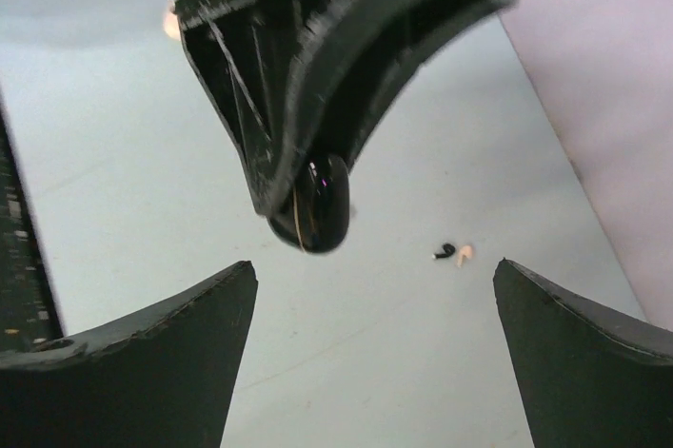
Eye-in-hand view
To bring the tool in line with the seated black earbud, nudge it left.
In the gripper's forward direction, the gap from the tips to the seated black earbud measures 25 mm.
